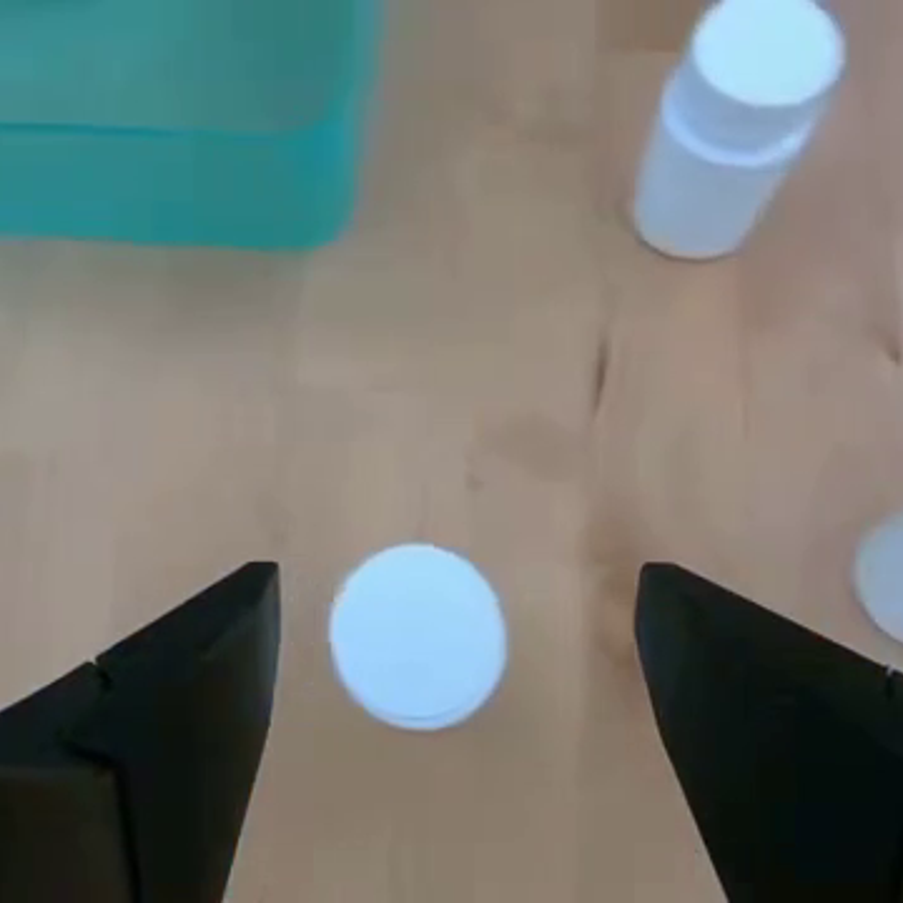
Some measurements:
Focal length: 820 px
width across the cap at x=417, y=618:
4 cm
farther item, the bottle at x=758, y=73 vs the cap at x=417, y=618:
The bottle
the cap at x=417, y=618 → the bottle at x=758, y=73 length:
16 cm
